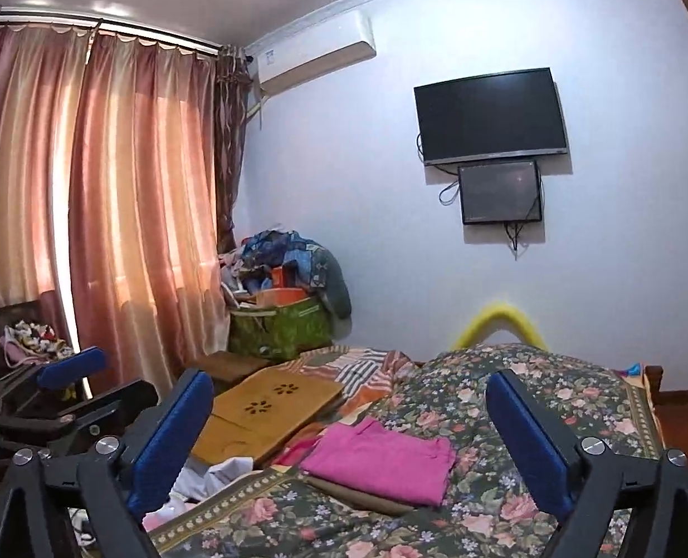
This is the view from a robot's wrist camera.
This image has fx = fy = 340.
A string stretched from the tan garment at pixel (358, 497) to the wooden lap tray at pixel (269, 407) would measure 0.5 m.
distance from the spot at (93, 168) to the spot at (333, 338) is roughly 1.7 m
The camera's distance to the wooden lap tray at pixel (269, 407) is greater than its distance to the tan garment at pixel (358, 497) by 0.5 m.
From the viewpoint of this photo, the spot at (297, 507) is 0.5 m away.
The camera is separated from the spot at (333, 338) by 2.1 m.
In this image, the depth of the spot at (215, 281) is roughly 2.0 m.
